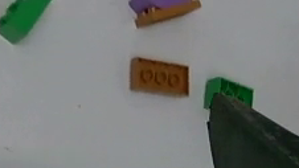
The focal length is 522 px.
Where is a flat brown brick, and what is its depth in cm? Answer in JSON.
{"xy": [158, 77], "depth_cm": 51.5}
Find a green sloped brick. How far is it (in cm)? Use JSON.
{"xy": [24, 16], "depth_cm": 43.3}
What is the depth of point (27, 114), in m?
0.45
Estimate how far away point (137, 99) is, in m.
0.51
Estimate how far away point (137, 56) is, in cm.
51.7
